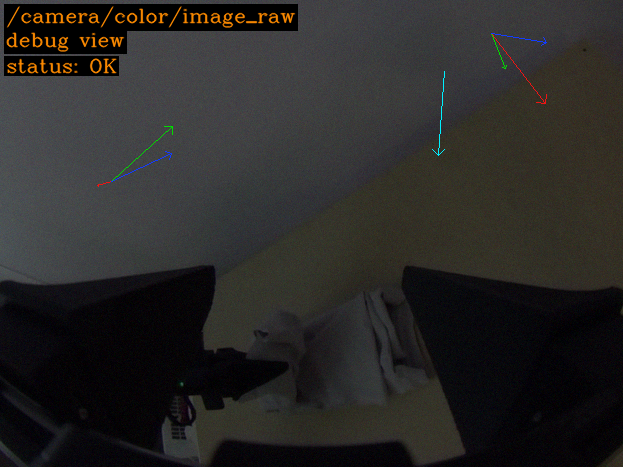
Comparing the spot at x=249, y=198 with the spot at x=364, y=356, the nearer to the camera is the spot at x=364, y=356.
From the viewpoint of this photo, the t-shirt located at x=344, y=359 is 413 mm away.
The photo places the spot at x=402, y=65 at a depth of 375 mm.
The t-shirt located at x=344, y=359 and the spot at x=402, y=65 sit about 445 mm from each other.
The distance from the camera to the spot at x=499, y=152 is 330 mm.
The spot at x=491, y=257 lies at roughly 317 mm from the camera.
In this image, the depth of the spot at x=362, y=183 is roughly 626 mm.
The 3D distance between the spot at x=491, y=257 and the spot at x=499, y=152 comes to 140 mm.
